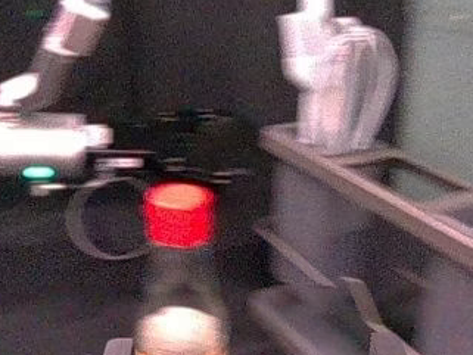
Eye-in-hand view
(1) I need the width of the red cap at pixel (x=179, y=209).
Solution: 3.4 centimetres
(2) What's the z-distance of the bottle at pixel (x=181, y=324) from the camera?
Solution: 29.2 centimetres
